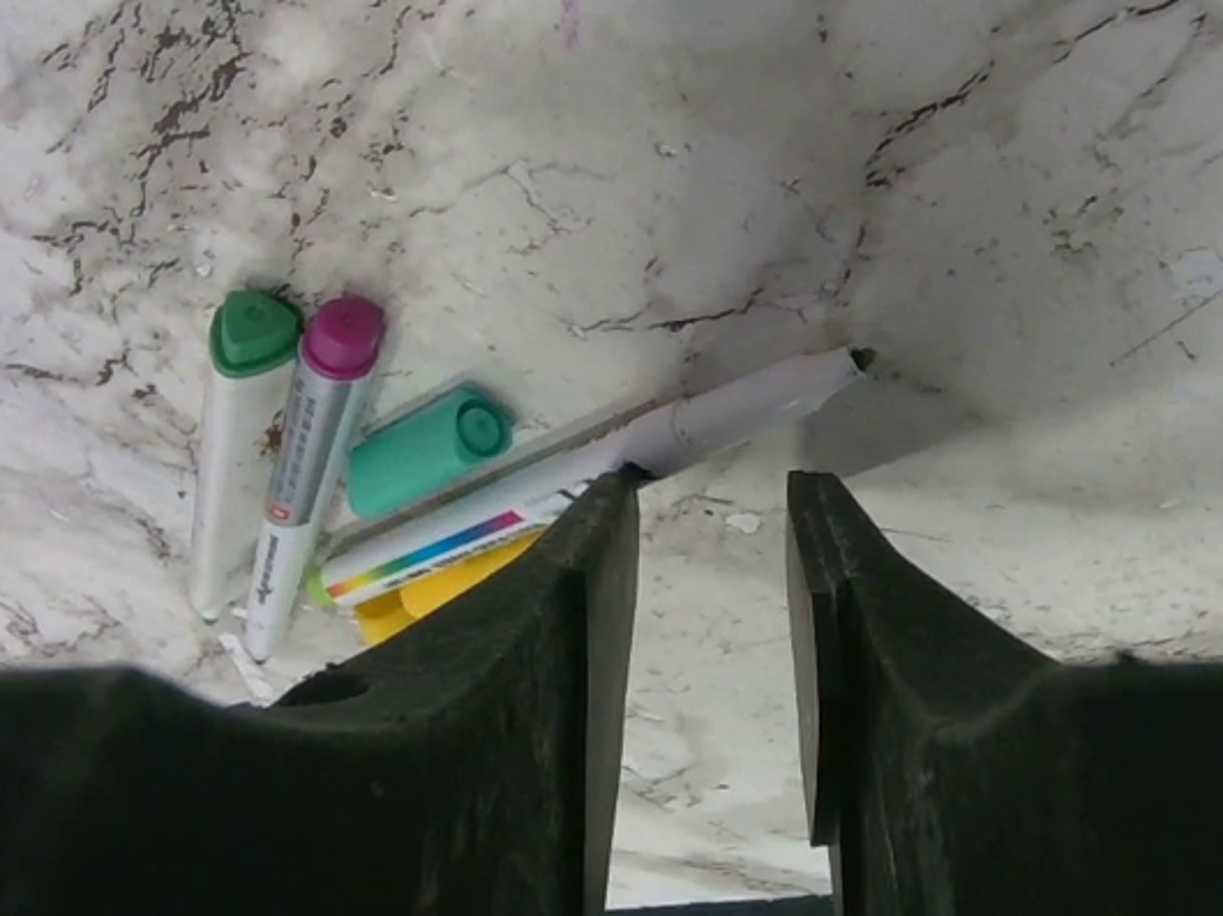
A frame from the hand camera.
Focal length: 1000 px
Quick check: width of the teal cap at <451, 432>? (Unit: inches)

0.5 in

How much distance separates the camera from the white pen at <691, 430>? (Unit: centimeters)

14.7 cm

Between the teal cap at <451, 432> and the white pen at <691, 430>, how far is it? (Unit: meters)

0.038 m

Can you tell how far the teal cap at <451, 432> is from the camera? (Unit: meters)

0.154 m

